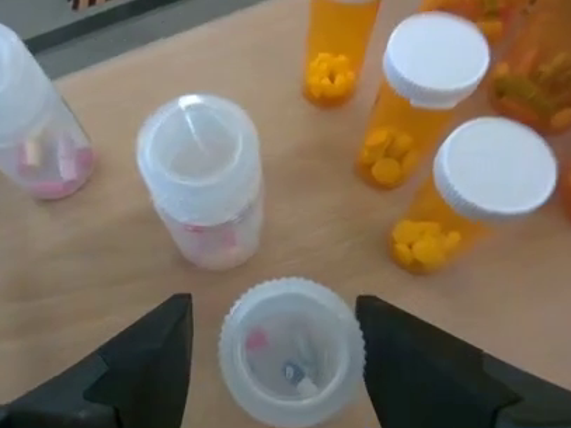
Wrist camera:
(1) How far away is the bottle at <437, 48> from the hand's fingertips?
Solution: 0.080 m, roughly.
(2) In image space from the wrist cam, does the gripper go up or down toward the white cap at <497, 164>?
Solution: Nudge it up.
(3) How far must I push the gripper forward so the fingertips line up with the white cap at <497, 164>?
Solution: About 0.010 m, forward only.
(4) Horizontal alignment with the white cap at <497, 164> requires moving which way, left or right?
Solution: The white cap at <497, 164>? right.
